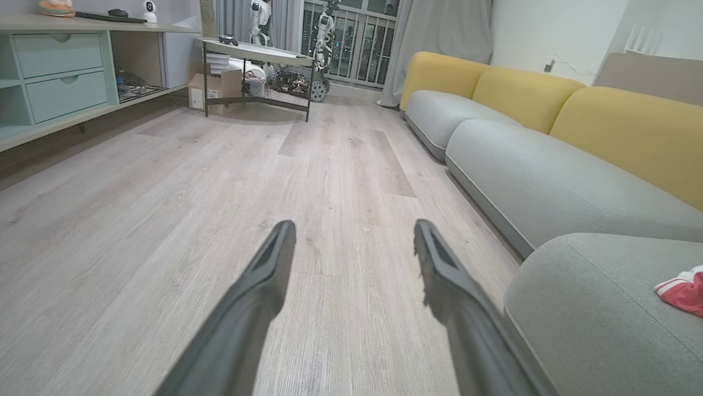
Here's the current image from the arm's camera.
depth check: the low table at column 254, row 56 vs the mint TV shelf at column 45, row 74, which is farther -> It's the low table.
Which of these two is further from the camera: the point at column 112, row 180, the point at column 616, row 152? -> That's the point at column 616, row 152.
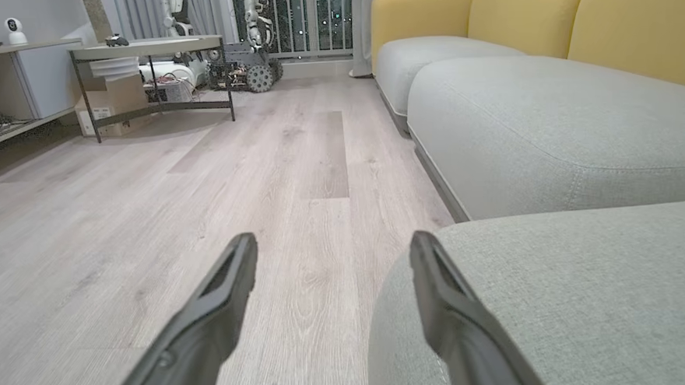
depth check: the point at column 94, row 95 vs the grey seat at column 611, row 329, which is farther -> It's the point at column 94, row 95.
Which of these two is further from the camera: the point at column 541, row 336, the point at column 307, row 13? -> That's the point at column 307, row 13.
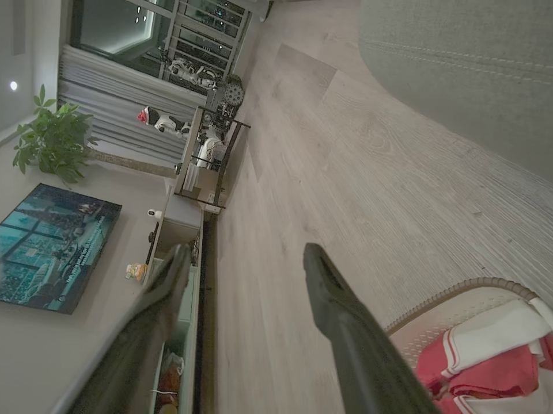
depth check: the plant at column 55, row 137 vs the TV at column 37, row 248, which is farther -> It's the plant.
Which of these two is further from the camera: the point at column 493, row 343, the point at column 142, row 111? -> That's the point at column 142, row 111.
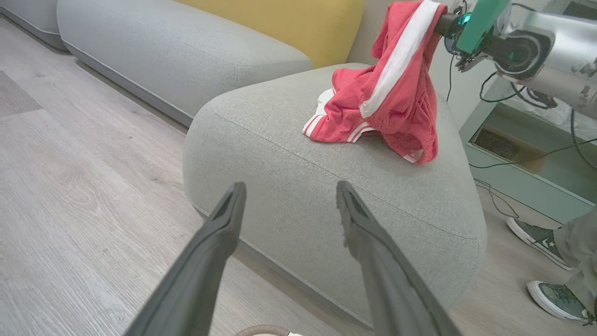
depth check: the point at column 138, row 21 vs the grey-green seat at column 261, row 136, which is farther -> It's the point at column 138, row 21.
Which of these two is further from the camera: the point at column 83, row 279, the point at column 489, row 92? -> That's the point at column 489, row 92.
